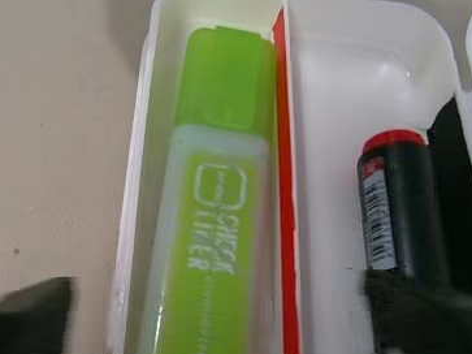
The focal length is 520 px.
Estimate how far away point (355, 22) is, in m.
0.15
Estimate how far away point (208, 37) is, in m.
0.14
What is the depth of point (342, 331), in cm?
13.0
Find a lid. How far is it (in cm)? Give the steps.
Location: (228, 85)
Endpoints: (183, 72), (273, 88)
Size in pixels = √((273 − 183)² + (88 − 72)²) = 91 px
Physical size ≈ 2.4 cm
Distance from the camera = focal length × physical size / size in pixels = 520 × 2.4 / 91 = 13.7 cm
